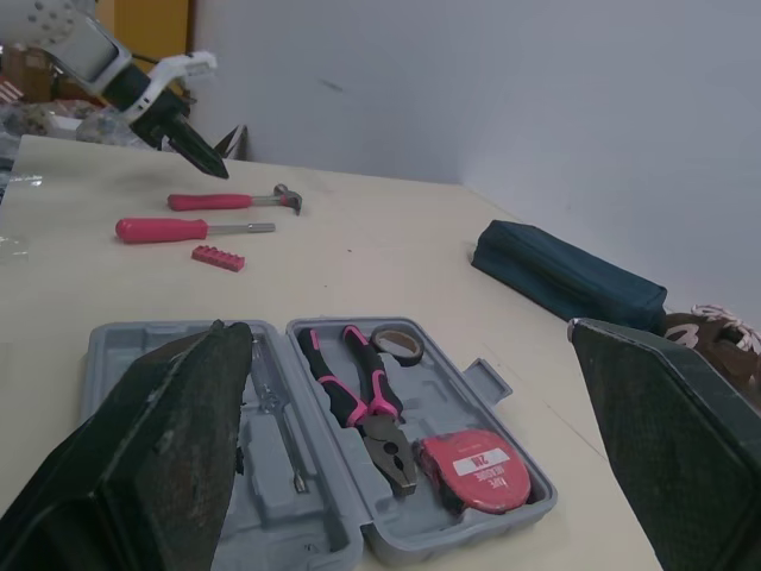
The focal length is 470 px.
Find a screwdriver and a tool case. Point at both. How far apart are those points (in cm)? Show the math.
Screwdriver: at (136, 231), depth ≈ 44.1 cm
Tool case: at (278, 528), depth ≈ 22.3 cm
Gap in the image plane ≈ 24.8 cm
Depth gap = 44.1 - 22.3 = 21.8 cm
Straight-line distance = √(gap in the image plane² + depth gap²) = √(24.8² + 21.8²) = 33.0 cm
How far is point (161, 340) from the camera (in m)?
0.32
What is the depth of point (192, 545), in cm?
6.6
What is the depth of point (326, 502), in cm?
24.0
